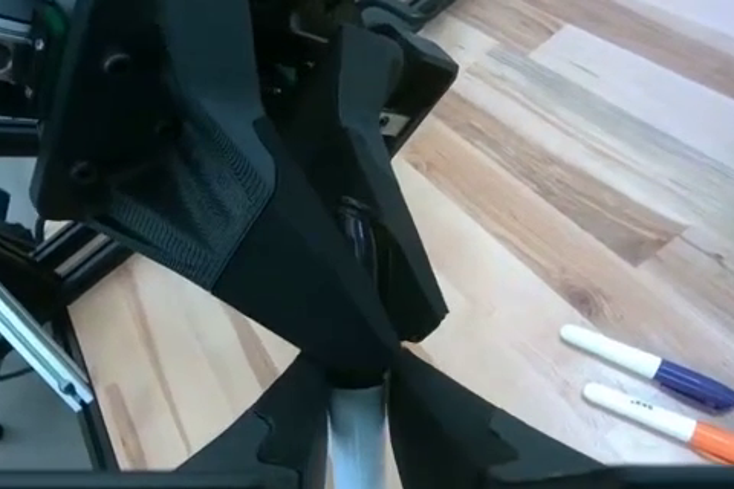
Q1. Gripper needs to face the dark blue cap at (696, 387). What's the shift across and up/down? Give it in centimeters. A rough figure will do. Digits only. Positive means right and up.
A1. (19, -9)

Q2. In the gripper's frame, where vertically is the orange cap at (730, 445) compared with the gripper's line of pointing? Give it in centimeters. A rough figure will do. Digits only. Count up as positive.
A2. -10

Q3. remaining fingertip advance to the orange cap at (730, 445)? Give it in centimeters. A rough figure will do. Digits only.
A3. 10

